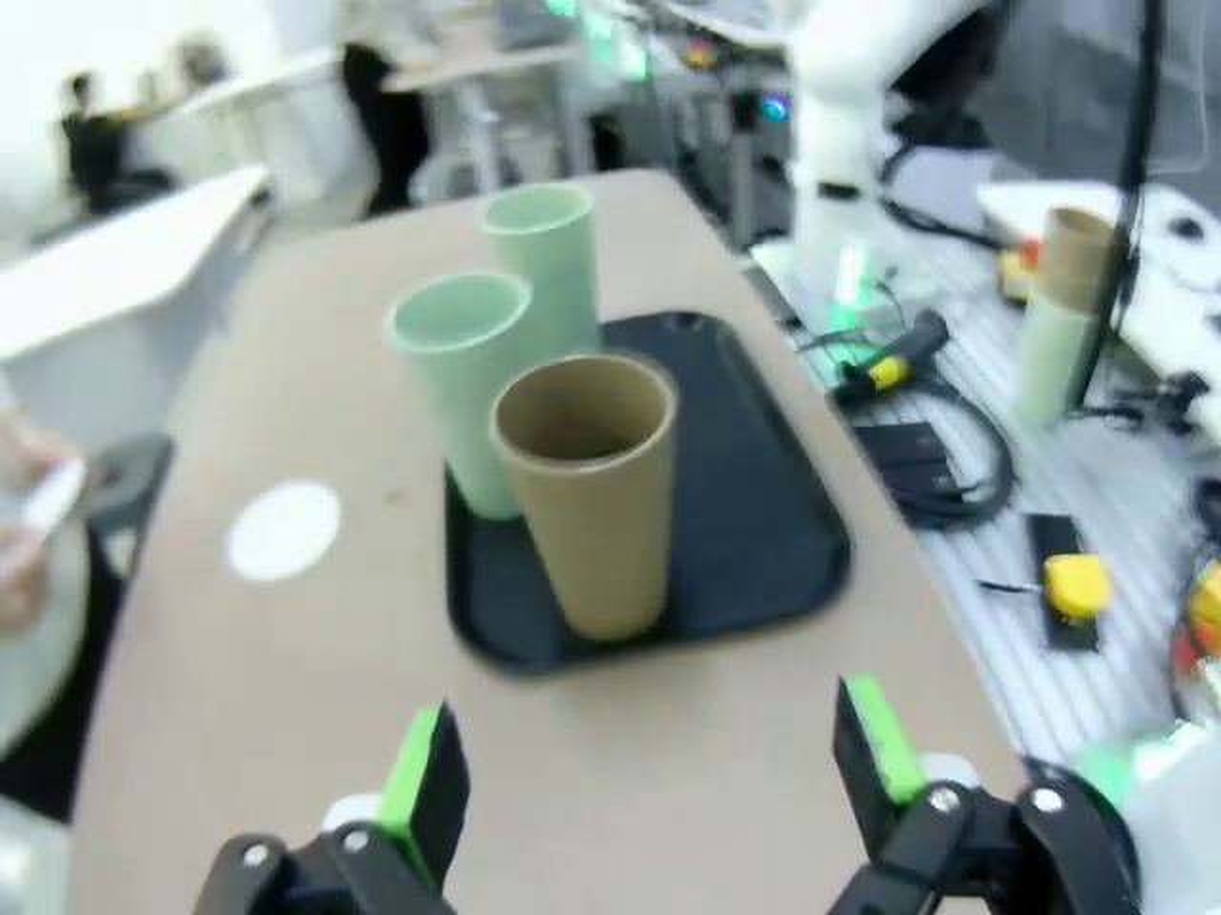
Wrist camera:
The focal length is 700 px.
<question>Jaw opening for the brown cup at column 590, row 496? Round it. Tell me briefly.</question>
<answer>Approximately 3 inches.</answer>
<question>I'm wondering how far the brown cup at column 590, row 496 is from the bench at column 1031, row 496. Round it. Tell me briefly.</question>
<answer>The distance is about 22 inches.</answer>
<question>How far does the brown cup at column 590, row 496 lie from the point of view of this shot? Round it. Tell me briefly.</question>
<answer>12 inches, roughly.</answer>
